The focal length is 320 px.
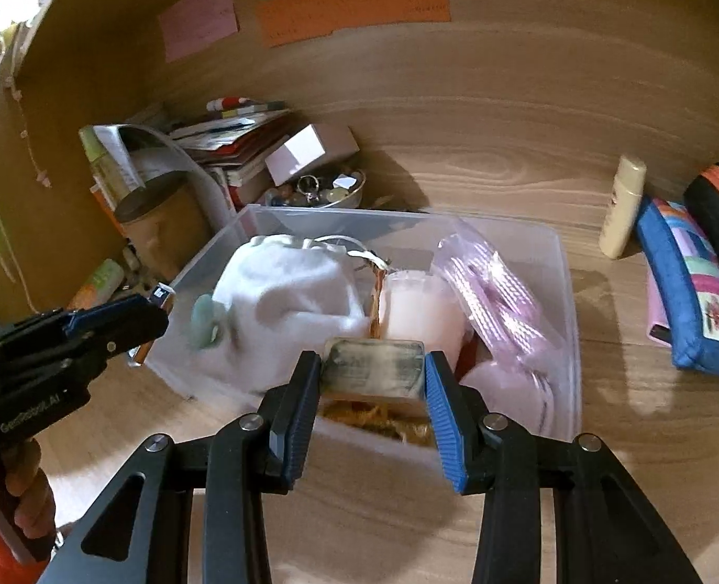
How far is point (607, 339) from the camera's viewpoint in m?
0.196

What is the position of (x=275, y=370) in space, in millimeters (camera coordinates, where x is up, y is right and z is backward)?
(-38, -40, -149)

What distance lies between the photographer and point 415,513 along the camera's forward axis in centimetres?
15.0

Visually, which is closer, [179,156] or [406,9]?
[406,9]

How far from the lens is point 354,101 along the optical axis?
301mm

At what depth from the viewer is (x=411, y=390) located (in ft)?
0.391

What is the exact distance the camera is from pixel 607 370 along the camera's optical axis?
0.589 ft

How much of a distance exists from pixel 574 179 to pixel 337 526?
1.172 feet

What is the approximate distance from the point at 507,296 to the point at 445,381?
0.052m

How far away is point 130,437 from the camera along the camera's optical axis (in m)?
0.205

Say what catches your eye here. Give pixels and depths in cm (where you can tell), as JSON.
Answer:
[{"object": "pale pink jar", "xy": [420, 308], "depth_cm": 16.9}, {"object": "cream tube", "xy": [624, 206], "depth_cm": 20.9}, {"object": "white cloth bag", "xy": [286, 295], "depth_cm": 16.4}, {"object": "blue pouch", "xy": [700, 295]}, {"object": "grey-green rectangular block", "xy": [373, 368], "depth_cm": 12.5}]

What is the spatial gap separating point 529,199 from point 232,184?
31.1 cm

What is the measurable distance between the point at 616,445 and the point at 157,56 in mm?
664

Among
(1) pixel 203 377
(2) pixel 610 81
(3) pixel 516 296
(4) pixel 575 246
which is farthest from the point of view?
(4) pixel 575 246

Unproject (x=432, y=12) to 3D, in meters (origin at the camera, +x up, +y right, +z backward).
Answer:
(0.250, 0.064, -0.205)

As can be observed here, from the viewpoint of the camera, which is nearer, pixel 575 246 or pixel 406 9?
pixel 406 9

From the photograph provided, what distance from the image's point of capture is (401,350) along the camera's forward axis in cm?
12.9

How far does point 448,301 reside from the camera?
171 millimetres
